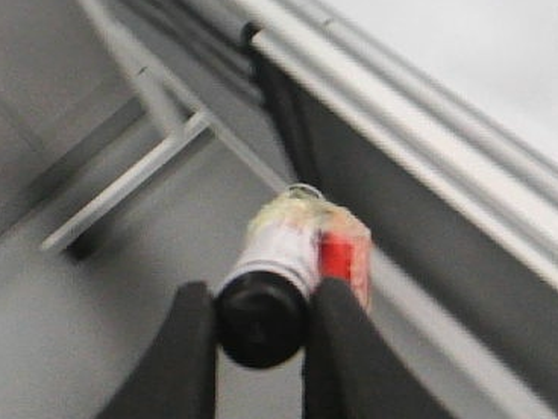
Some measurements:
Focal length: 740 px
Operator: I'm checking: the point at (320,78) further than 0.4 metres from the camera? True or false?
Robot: true
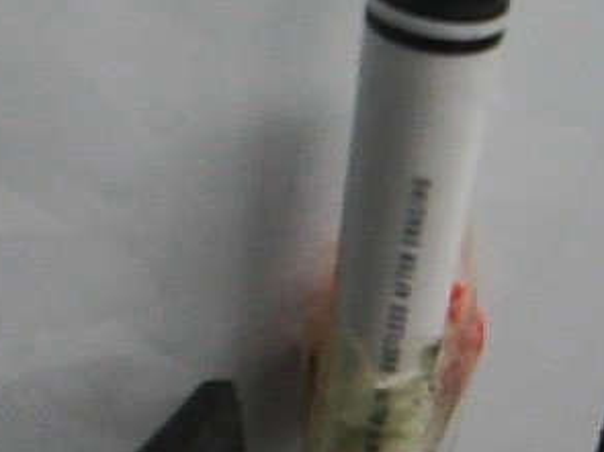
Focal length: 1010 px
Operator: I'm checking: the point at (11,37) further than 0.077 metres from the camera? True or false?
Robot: true
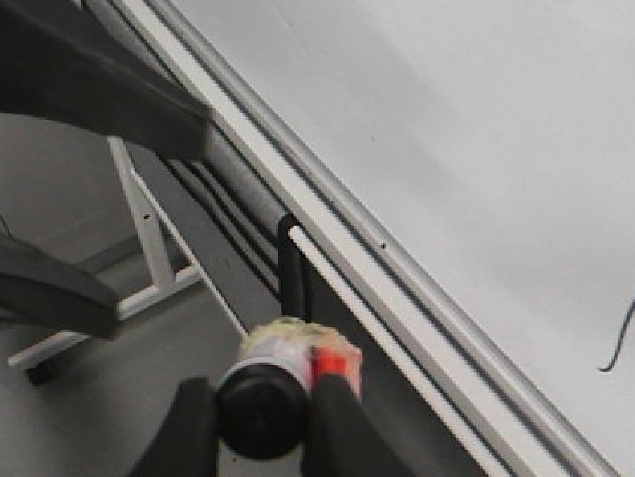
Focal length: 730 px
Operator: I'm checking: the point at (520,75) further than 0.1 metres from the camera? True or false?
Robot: true
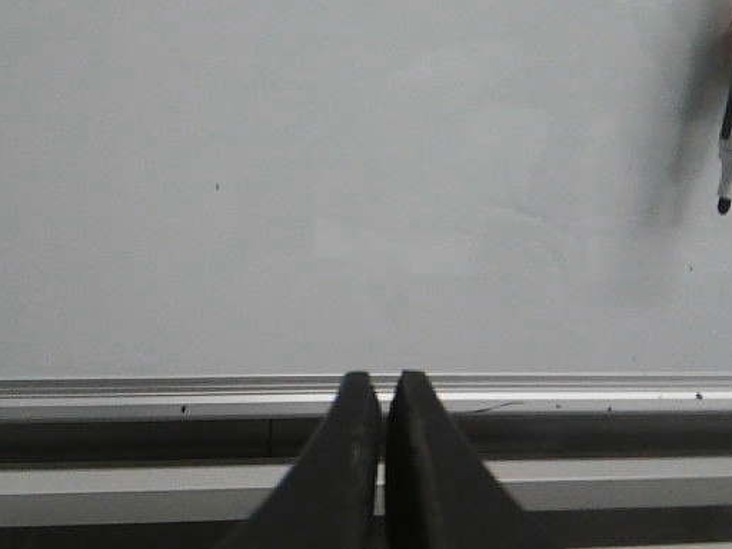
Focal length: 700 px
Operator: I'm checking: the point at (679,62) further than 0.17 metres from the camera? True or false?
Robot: true
